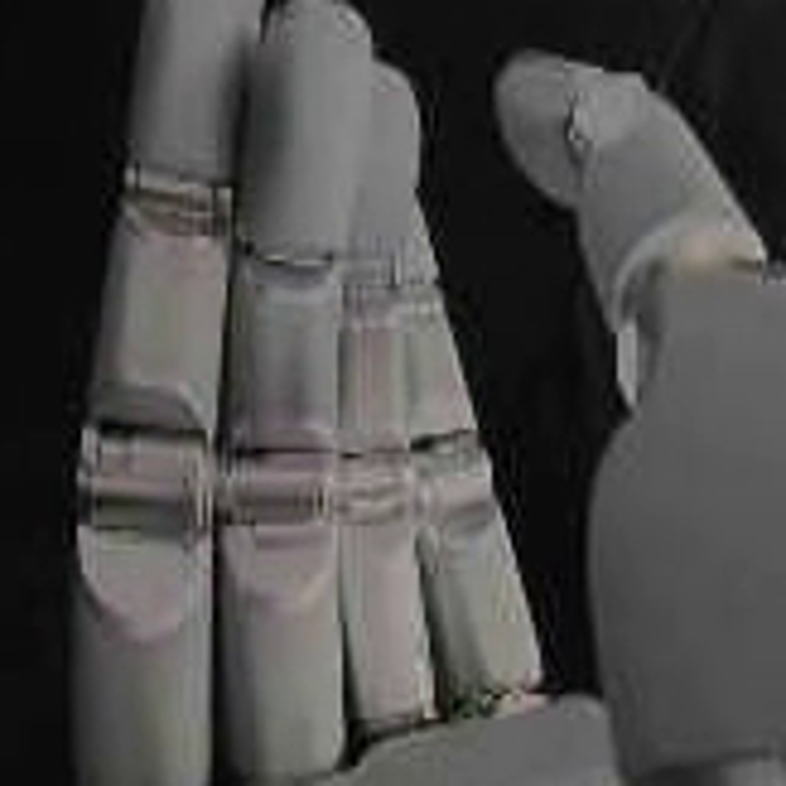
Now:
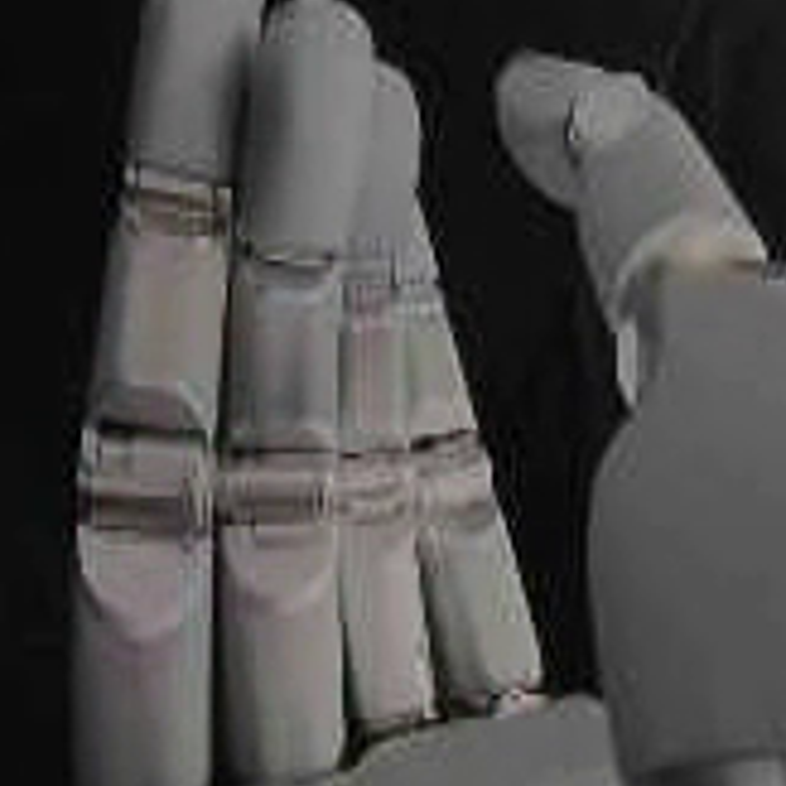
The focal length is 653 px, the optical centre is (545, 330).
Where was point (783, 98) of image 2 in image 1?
[782, 100]
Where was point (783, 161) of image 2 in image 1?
[782, 163]
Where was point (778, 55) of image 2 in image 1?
[777, 57]
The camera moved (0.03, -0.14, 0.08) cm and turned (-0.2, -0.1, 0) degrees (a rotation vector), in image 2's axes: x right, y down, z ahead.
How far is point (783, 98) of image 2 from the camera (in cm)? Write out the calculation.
Match in image 1: (782, 100)
Lens distortion: too large to triangulate
Depth by eye: about 93.7 cm
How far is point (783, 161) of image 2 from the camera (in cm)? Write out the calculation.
Match in image 1: (782, 163)
Lens distortion: too large to triangulate
Depth by eye: about 91.6 cm
